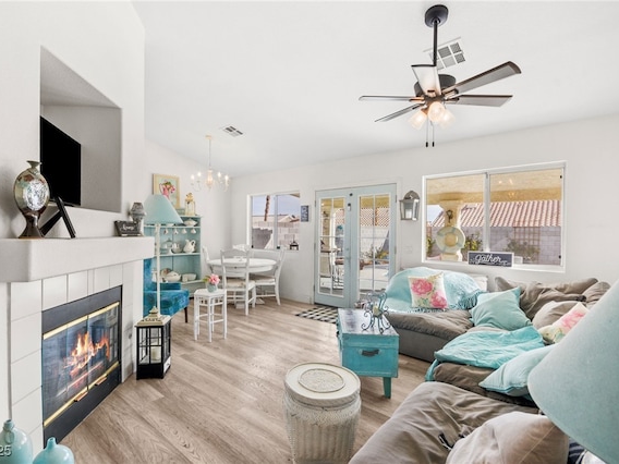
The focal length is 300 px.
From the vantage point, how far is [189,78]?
322 cm

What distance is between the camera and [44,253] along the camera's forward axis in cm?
132

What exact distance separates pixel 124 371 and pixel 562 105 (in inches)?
183

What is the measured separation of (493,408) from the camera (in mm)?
1538

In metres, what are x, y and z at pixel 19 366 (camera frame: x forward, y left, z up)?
(1.41, 1.40, -0.65)

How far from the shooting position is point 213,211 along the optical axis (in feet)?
20.1

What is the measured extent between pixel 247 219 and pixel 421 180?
11.4 ft

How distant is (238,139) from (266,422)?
3880 millimetres

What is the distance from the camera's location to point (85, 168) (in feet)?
7.45

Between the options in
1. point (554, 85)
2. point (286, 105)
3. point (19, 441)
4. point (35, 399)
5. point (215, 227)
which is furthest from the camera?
point (215, 227)

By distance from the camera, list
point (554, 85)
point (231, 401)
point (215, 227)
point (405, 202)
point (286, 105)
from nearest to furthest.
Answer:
point (231, 401), point (554, 85), point (286, 105), point (405, 202), point (215, 227)

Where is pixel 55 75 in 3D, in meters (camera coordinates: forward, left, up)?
(1.77, 1.53, 0.94)

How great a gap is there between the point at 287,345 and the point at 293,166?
3.29 metres

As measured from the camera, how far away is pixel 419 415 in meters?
1.41

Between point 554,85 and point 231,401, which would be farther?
point 554,85

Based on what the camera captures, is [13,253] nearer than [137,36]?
Yes

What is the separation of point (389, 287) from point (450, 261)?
0.94 meters

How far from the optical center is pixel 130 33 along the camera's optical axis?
2.37m

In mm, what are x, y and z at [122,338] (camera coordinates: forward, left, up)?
(2425, 1527, -867)

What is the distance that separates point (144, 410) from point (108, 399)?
1.18ft

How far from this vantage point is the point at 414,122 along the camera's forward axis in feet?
7.56

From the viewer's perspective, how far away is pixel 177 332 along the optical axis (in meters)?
3.66

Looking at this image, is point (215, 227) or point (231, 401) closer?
point (231, 401)
